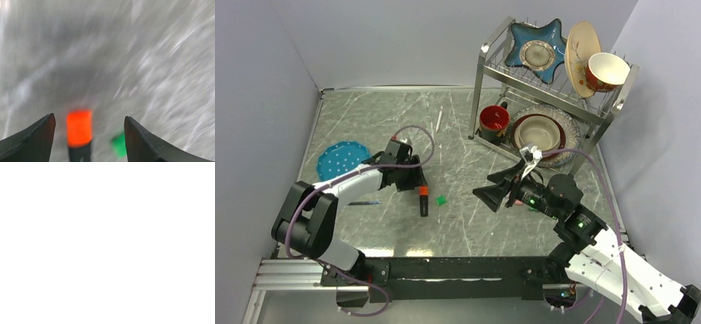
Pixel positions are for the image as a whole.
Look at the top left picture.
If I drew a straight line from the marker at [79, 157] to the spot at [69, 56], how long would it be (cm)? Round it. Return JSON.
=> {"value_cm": 11}
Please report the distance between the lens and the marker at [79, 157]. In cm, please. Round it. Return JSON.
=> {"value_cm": 20}
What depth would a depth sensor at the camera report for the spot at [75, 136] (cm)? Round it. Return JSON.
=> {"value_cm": 19}
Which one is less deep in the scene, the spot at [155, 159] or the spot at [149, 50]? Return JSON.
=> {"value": "spot at [155, 159]"}
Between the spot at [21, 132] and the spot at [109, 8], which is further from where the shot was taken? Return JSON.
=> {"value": "spot at [109, 8]"}
